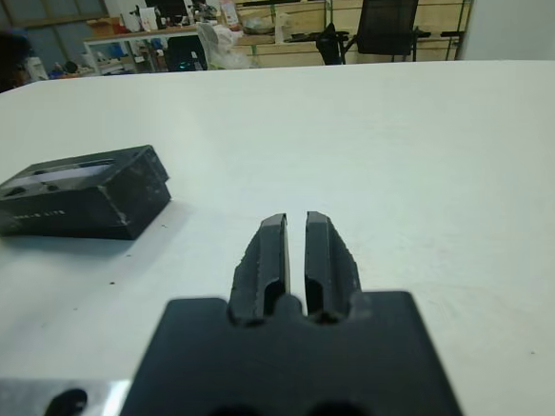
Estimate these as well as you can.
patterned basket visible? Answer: nope
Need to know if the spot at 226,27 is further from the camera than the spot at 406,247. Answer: yep
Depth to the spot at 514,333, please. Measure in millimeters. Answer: 100 millimetres
